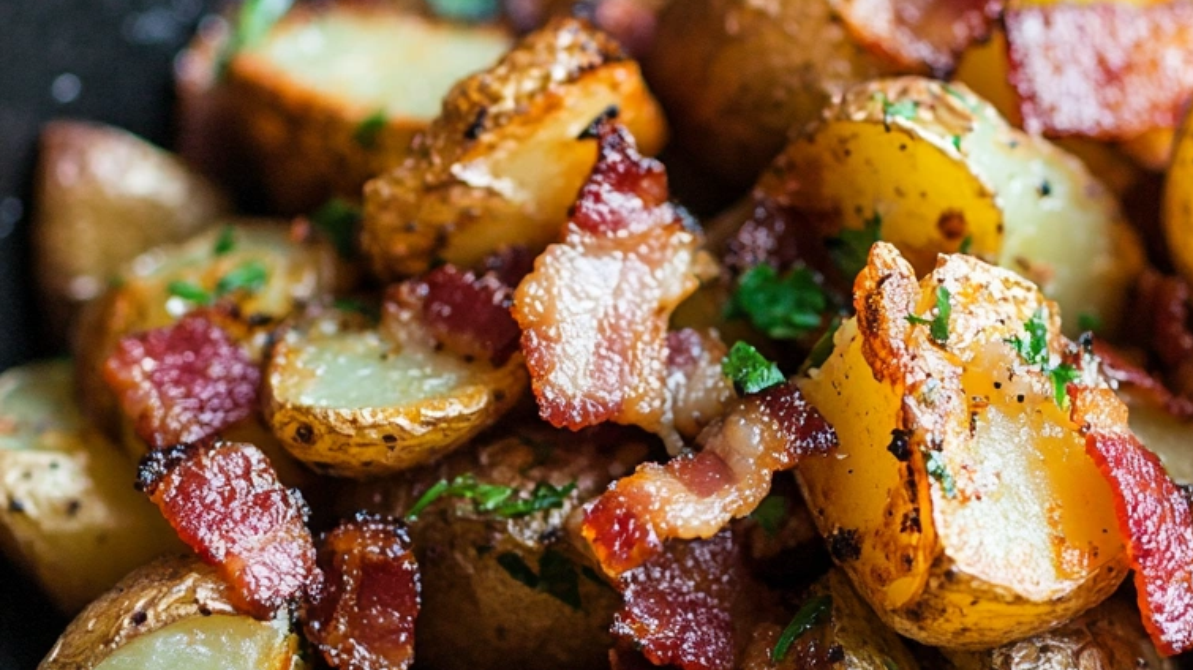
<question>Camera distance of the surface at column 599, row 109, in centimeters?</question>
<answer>Roughly 26.3 centimetres from the viewpoint.</answer>
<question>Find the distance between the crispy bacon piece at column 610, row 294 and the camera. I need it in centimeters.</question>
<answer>Around 25.3 centimetres.</answer>
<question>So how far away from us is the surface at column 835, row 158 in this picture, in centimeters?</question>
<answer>It's 26.0 centimetres away.</answer>
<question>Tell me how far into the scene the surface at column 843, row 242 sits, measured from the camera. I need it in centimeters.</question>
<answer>Maybe 26.4 centimetres.</answer>
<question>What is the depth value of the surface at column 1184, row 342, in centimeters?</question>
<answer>Somewhere near 26.6 centimetres.</answer>
